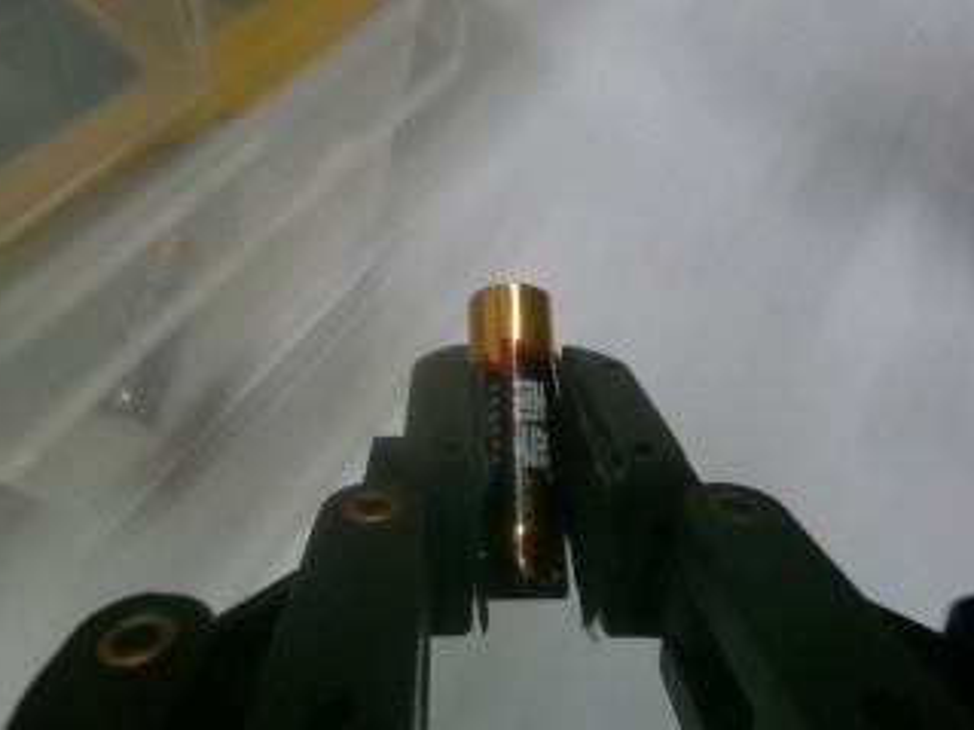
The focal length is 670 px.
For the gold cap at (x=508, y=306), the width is 0.01 m.
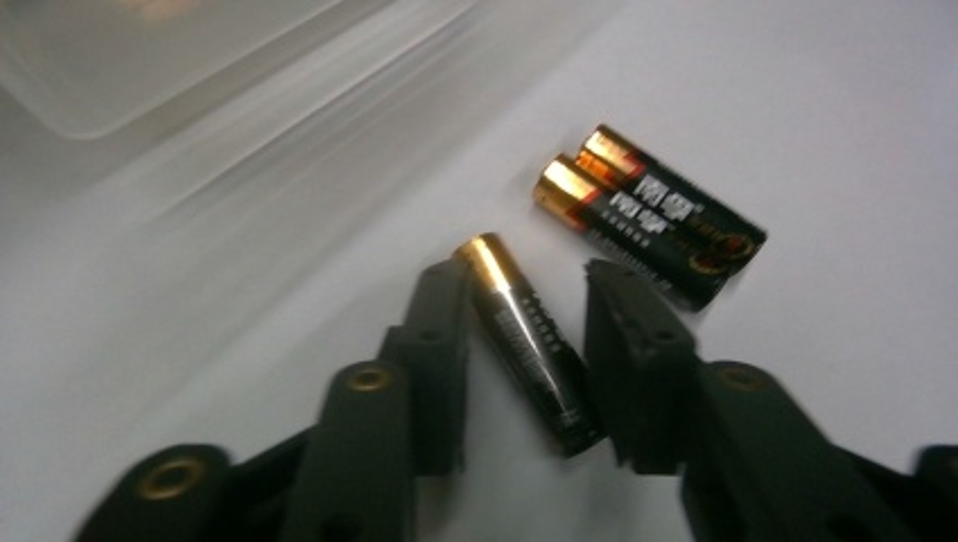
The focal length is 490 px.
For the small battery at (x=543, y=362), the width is 0.01 m.
